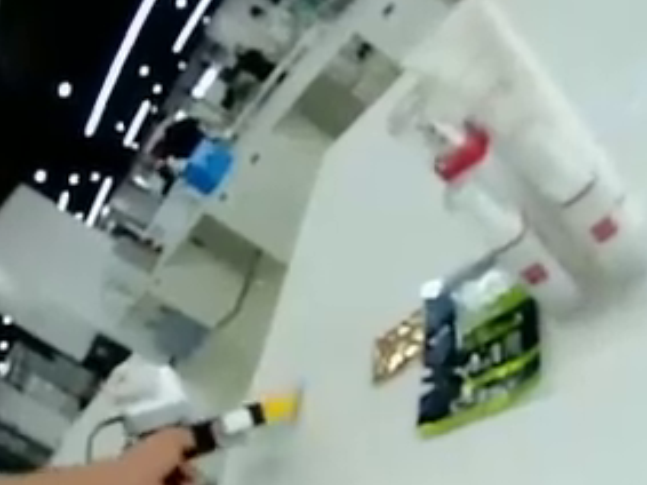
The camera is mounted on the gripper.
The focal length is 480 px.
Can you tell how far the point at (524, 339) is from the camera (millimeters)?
approximately 302 mm

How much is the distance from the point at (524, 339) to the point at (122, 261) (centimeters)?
approximately 417.9 cm

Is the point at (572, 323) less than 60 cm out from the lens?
yes

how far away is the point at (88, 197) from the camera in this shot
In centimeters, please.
approximately 456.3 cm

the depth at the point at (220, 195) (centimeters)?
approximately 298.7 cm

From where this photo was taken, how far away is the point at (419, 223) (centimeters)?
approximately 53.9 cm

